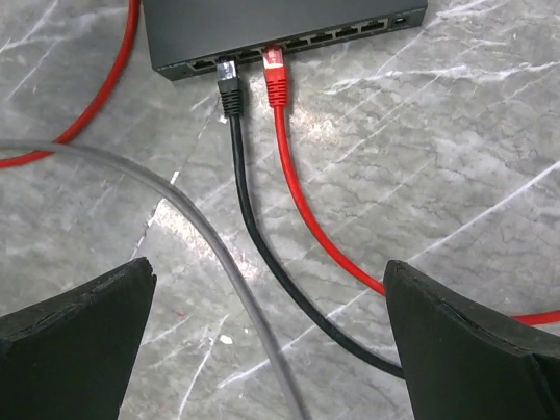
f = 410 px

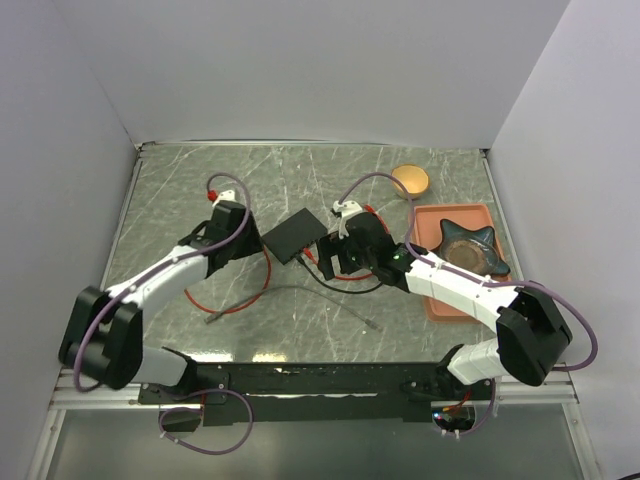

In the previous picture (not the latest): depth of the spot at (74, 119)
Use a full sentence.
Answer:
The camera is separated from the spot at (74, 119) by 28.4 centimeters.
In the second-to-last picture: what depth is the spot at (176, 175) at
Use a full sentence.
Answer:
The distance between the lens and the spot at (176, 175) is 27.0 centimeters.
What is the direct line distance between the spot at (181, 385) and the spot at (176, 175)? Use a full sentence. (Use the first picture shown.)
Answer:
Taking depth into account, the spot at (181, 385) and the spot at (176, 175) are 14.1 centimeters apart.
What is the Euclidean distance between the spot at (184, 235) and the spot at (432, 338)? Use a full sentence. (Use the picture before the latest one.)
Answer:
The actual distance between the spot at (184, 235) and the spot at (432, 338) is close to 19.6 centimeters.
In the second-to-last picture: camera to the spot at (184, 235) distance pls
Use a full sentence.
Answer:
The spot at (184, 235) has a depth from the camera of 27.0 centimeters.
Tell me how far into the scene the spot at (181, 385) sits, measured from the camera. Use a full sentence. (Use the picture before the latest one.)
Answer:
Along the camera's viewing axis, the spot at (181, 385) is 27.2 centimeters out.
